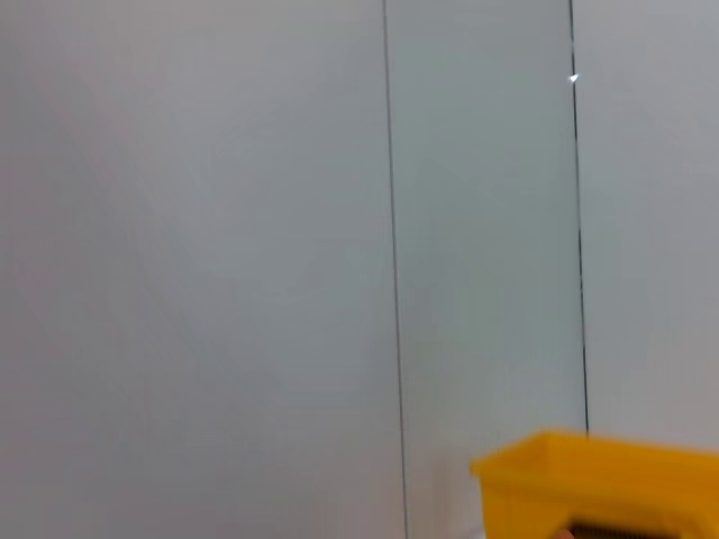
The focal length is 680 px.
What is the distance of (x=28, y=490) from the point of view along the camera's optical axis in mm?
404

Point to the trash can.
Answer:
[595,483]

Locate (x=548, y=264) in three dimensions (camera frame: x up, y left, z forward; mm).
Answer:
(10, -251, 875)

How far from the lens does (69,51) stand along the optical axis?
16.87 inches

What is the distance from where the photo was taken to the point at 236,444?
511 millimetres

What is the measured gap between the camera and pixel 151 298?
46.3cm

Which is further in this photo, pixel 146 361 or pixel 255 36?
pixel 255 36

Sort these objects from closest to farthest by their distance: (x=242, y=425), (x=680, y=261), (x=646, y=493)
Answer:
(x=242, y=425) < (x=646, y=493) < (x=680, y=261)

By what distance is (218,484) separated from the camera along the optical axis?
49.9 cm

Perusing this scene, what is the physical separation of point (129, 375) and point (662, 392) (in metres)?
0.698

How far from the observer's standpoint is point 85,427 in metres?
0.429

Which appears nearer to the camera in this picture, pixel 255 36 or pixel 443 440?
pixel 255 36

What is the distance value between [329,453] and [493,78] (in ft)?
1.536

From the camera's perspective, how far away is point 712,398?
84.7 centimetres

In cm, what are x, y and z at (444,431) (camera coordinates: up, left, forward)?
(-16.3, -9.4, 69.9)

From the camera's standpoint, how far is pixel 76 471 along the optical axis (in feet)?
1.393

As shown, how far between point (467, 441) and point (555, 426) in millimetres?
200

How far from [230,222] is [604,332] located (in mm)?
608
